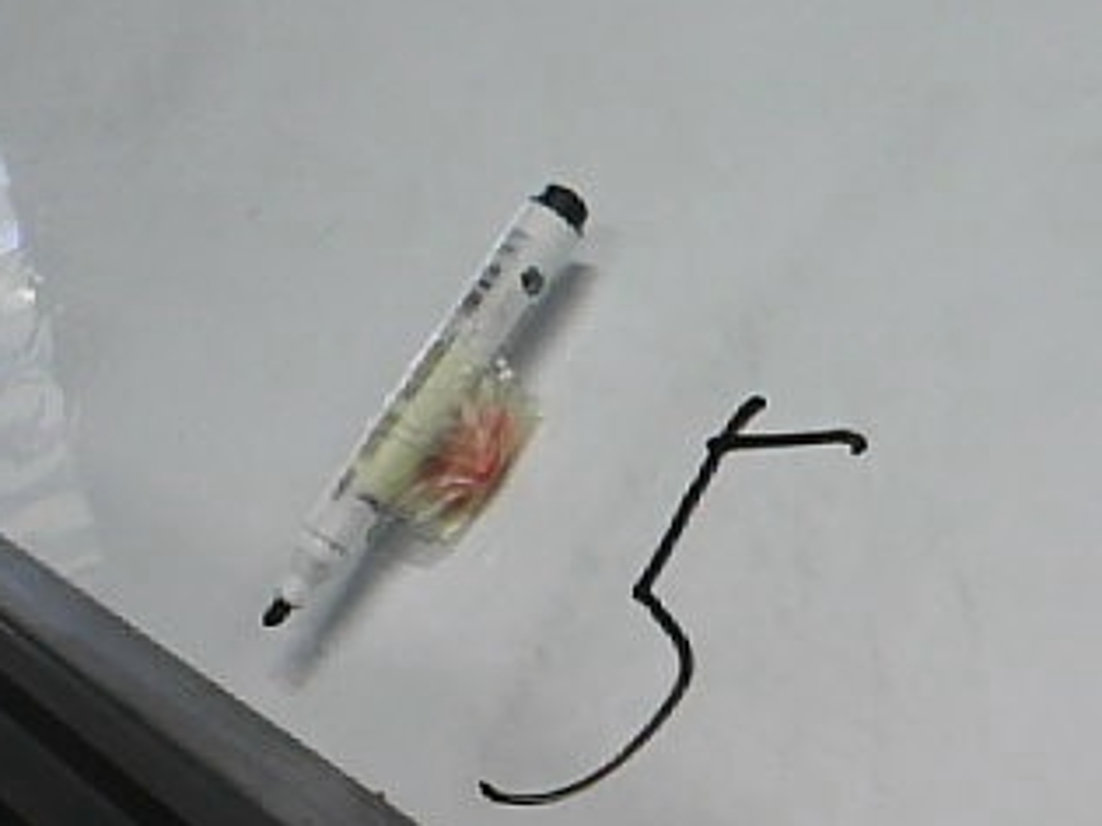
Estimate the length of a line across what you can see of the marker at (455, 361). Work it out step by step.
Actual span ≈ 13.6 cm
Opposite edges: (275, 624), (573, 191)
Span in pixels = sqrt((573 - 275)^2 + (624 - 191)^2) = 526 px
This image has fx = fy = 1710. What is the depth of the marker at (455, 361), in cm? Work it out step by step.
Distance from the camera = focal length * actual span / span in pixels = 1710 * 13.6 / 526 = 44.2 cm
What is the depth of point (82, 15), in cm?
66.4
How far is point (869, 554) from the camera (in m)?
0.37
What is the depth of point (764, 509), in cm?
39.0
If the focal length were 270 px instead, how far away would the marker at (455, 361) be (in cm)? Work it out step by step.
Distance from the camera = focal length * actual span / span in pixels = 270 * 13.6 / 526 = 7.0 cm
